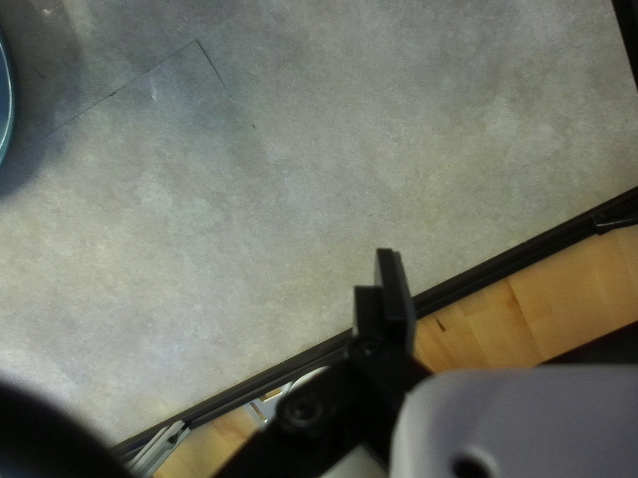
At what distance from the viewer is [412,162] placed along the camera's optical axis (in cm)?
41.5

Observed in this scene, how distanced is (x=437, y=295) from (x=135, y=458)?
354mm

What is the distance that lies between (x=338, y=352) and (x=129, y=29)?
1.131 ft

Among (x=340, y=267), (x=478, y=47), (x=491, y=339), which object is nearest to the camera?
(x=478, y=47)

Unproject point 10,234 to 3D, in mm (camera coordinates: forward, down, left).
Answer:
(427, -4, 281)

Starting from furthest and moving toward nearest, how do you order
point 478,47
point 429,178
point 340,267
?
point 340,267
point 429,178
point 478,47

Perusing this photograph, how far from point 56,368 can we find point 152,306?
12.9 cm

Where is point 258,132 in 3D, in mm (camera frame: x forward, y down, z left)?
(400, -91, 52)

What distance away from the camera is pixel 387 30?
37.2cm

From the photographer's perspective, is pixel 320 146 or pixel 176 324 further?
pixel 176 324

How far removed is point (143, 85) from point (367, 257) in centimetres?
24.8

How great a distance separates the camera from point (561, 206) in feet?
1.433

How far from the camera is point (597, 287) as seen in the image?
18.81 inches

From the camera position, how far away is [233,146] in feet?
1.322

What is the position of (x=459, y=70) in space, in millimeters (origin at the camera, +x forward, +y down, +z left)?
(386, -140, -116)

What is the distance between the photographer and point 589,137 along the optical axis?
41.3 cm

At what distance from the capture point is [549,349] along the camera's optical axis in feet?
1.664

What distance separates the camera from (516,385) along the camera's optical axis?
0.245 ft

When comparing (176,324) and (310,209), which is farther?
(176,324)

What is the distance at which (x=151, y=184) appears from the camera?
0.414 meters

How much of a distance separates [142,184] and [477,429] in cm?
39.6

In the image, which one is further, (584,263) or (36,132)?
(584,263)

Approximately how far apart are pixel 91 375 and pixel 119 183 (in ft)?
0.711
